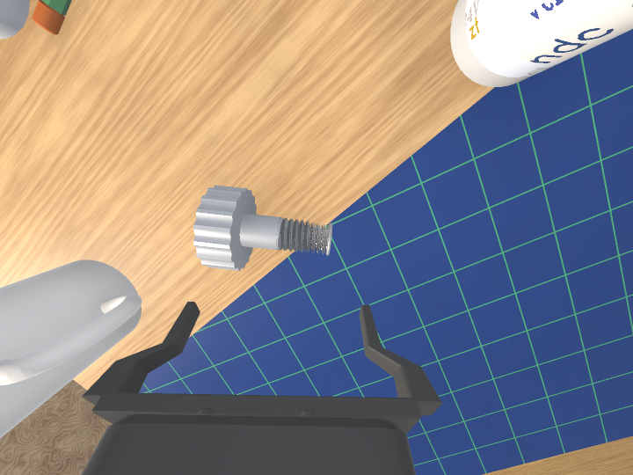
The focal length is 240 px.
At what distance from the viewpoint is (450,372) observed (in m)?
0.191

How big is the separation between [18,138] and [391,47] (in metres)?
0.241

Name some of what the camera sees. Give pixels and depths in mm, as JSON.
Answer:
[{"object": "bolt", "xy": [241, 229], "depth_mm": 132}, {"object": "mug", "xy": [52, 318], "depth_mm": 131}]

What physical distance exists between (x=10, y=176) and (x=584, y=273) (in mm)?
397

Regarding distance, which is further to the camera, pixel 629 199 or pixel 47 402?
pixel 47 402

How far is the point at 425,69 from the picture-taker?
0.137 meters

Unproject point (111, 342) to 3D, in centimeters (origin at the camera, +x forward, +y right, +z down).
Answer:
(16.5, -14.1, 7.2)

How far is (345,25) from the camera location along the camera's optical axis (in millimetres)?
133

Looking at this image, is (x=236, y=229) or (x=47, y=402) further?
(x=47, y=402)

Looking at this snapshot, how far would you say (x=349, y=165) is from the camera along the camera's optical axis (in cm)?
15.3

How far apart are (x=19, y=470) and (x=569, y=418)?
670mm

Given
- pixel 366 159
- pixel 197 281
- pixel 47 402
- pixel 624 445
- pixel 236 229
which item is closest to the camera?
pixel 236 229

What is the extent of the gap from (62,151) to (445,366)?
1.027ft

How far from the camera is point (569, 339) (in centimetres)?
17.9

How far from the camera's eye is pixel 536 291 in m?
0.170

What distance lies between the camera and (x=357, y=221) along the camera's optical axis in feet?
0.533

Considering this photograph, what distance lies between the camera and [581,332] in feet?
0.581

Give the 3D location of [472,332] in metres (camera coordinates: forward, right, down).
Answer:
(0.181, 0.117, 0.071)
